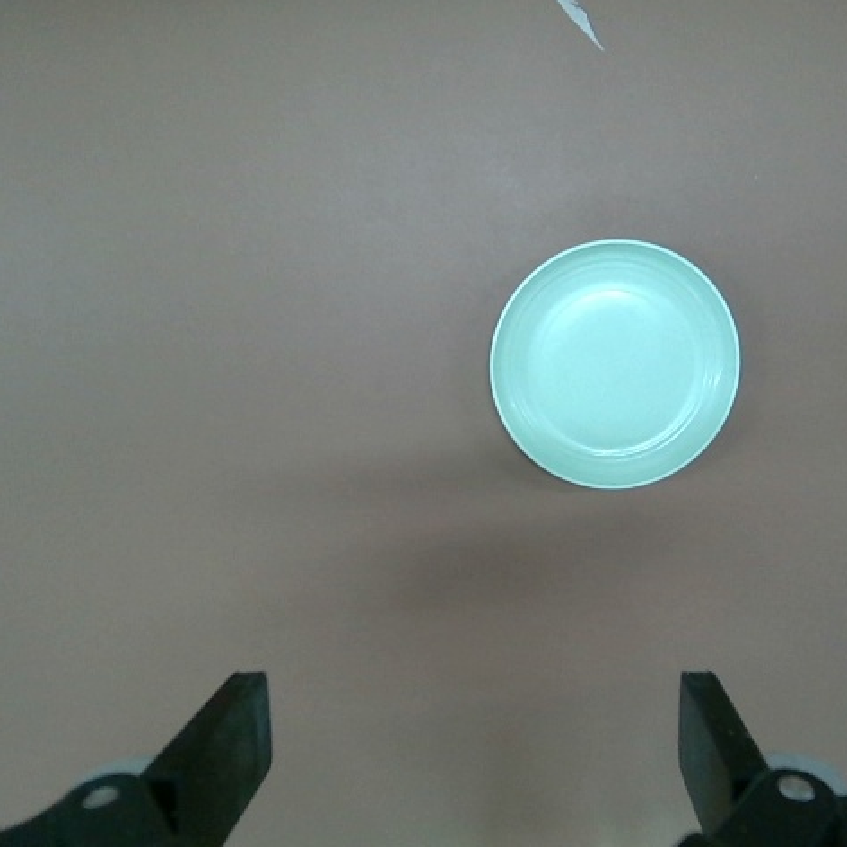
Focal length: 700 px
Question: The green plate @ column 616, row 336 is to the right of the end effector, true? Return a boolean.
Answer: True

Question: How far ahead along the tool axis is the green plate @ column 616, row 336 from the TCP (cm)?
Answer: 40.8 centimetres ahead.

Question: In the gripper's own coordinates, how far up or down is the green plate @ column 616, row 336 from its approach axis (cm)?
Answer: Move the gripper 9.8 centimetres up.

